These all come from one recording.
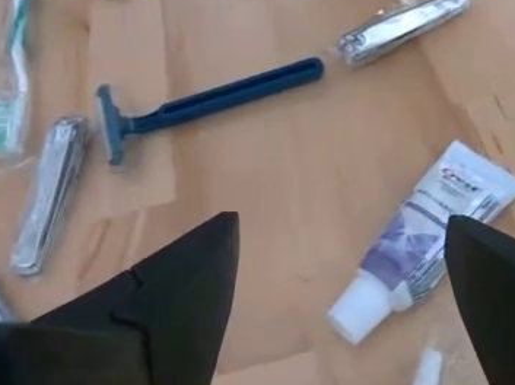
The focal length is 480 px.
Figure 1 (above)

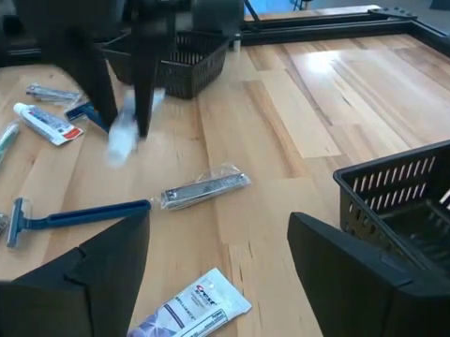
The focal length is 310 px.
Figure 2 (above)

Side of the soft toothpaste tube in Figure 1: right.
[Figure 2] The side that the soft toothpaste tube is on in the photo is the left.
